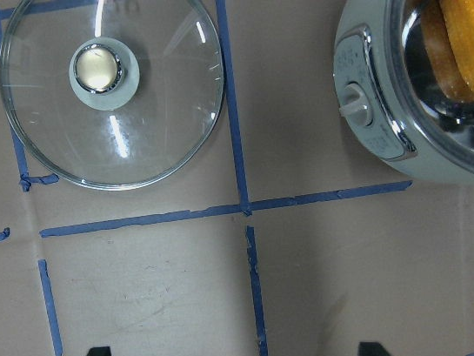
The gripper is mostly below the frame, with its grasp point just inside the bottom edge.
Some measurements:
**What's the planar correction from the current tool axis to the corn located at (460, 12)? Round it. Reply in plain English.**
Translate 21 cm to the right and 21 cm up.

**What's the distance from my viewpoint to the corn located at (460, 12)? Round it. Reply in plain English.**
Roughly 34 cm from the viewpoint.

